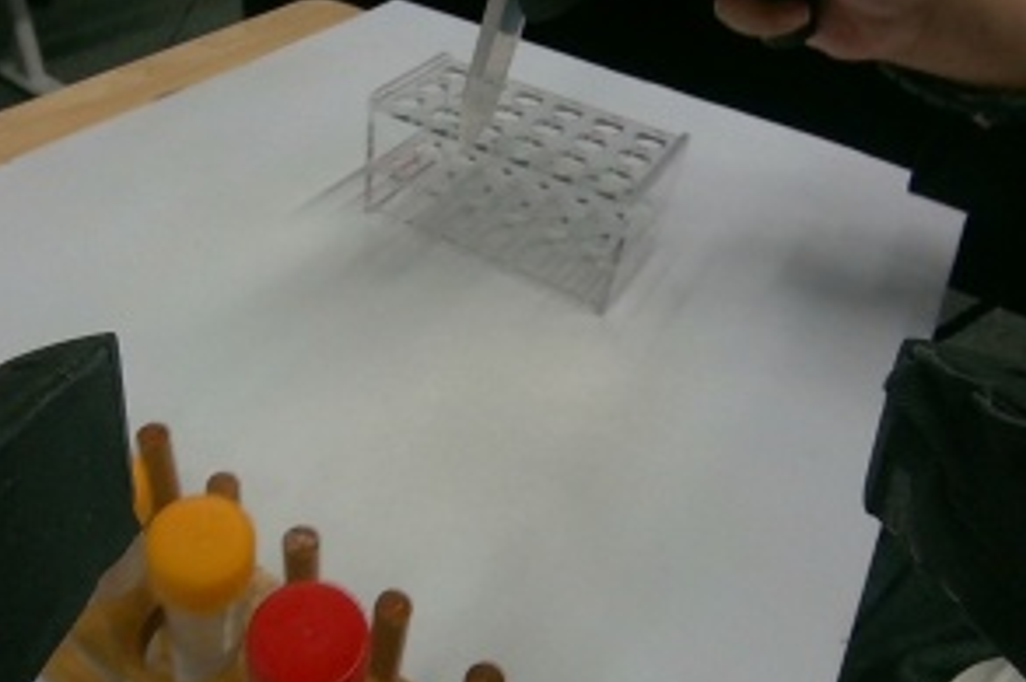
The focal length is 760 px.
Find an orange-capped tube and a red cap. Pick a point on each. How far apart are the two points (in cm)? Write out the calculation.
Orange-capped tube: at (197, 536), depth ~ 14.6 cm
Red cap: at (306, 631), depth ~ 12.6 cm
Difference in the image plane ~ 2.6 cm
Depth difference = 14.6 - 12.6 = 2.0 cm
Total distance = sqrt(difference in the image plane**2 + depth difference**2) = sqrt(2.6**2 + 2.0**2) = 3.3 cm
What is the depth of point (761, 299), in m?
0.419
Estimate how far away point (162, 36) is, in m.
2.047
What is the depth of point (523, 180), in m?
0.381
